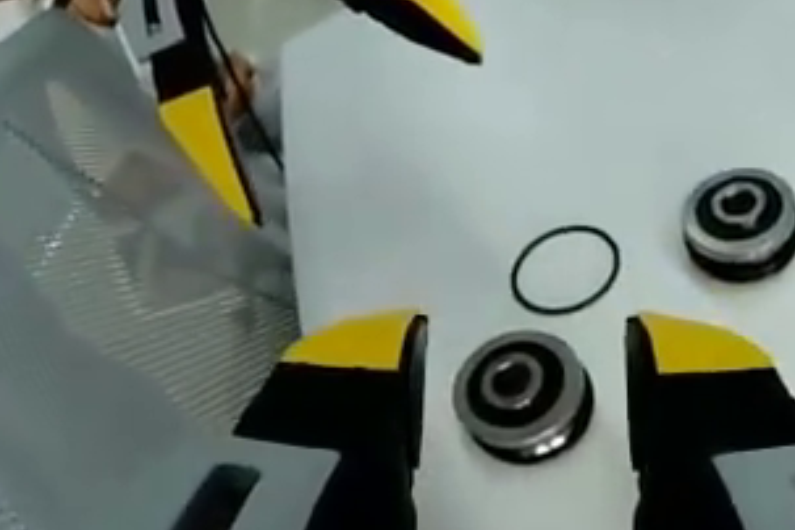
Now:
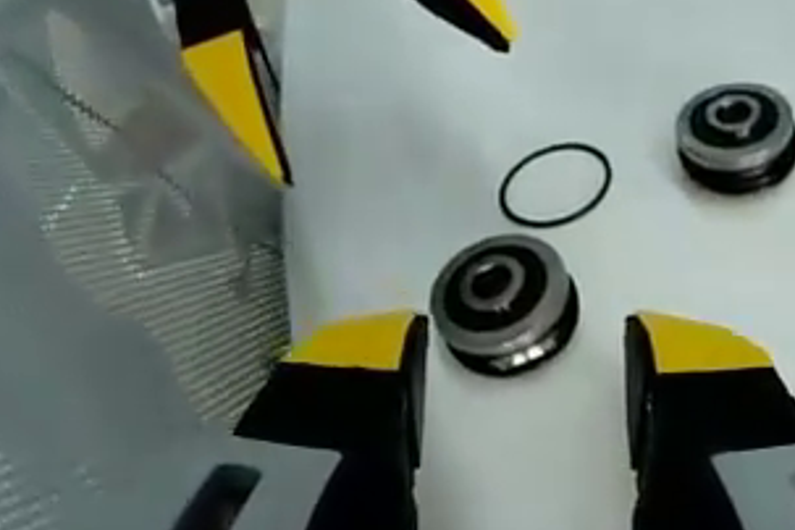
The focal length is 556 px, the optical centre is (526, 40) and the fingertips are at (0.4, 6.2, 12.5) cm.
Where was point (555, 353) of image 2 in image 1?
[574, 441]
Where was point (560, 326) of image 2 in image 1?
[577, 417]
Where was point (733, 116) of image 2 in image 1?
[738, 207]
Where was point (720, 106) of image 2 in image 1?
[725, 195]
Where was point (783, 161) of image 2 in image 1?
[787, 248]
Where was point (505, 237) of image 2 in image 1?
[521, 333]
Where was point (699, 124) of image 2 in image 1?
[705, 215]
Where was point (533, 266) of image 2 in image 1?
[551, 364]
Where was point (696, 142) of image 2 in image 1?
[703, 235]
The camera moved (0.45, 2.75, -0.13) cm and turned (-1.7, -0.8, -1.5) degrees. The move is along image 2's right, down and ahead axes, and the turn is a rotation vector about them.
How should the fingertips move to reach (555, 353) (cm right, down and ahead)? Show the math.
In image 1: (574, 441)
Lens distortion: too large to triangulate
Depth ~ 14.1 cm
Right of the camera ~ 0.8 cm
Down from the camera ~ 9.0 cm
From the fingertips = (right, down, depth) - fingertips = (0.8, 9.0, 14.1) - (0.4, 6.2, 12.5) = (0.4, 2.8, 1.6) cm
Would the fingertips close on that exact spot? no
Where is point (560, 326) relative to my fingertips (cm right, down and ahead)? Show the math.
In image 1: (577, 417)
Lens distortion: too large to triangulate
Depth ~ 13.7 cm
Right of the camera ~ 0.9 cm
Down from the camera ~ 7.8 cm
From the fingertips = (right, down, depth) - fingertips = (0.9, 7.8, 13.7) - (0.4, 6.2, 12.5) = (0.5, 1.6, 1.2) cm
Would the fingertips close on that exact spot? maybe
